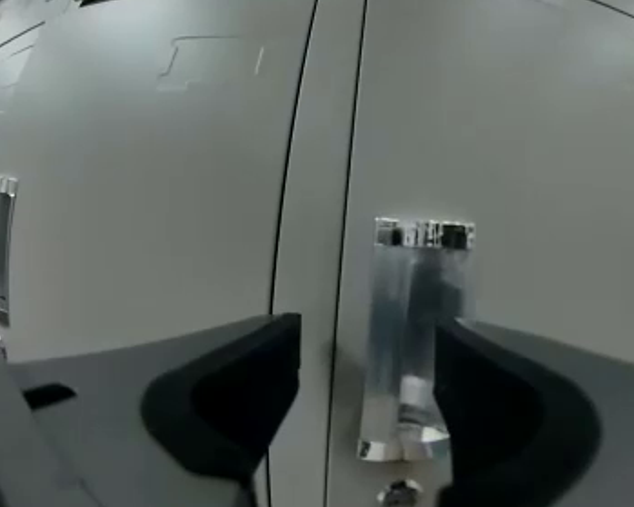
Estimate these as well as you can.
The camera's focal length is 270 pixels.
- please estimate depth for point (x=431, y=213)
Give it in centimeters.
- Approx. 11.3 centimeters.
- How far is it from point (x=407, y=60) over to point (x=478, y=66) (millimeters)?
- Approx. 40 millimeters.
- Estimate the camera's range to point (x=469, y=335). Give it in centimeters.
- Approx. 7.6 centimeters.
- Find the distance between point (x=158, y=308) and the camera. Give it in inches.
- Approx. 5.5 inches.
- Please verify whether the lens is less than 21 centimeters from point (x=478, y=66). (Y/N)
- Y.
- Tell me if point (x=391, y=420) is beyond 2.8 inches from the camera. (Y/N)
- Y.
